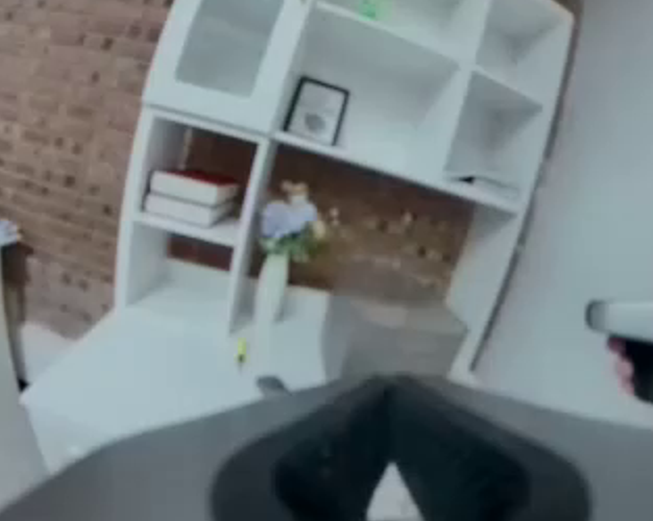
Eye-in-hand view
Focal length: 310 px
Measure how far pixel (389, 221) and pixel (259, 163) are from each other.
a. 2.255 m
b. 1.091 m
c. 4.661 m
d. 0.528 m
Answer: d
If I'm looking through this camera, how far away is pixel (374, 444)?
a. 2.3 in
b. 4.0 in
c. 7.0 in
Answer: b
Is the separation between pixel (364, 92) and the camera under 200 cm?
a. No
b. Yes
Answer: b
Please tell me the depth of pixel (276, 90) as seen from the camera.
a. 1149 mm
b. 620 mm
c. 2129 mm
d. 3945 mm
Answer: b
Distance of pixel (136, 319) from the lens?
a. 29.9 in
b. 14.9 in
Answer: a
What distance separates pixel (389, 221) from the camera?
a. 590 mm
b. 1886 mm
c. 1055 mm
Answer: c
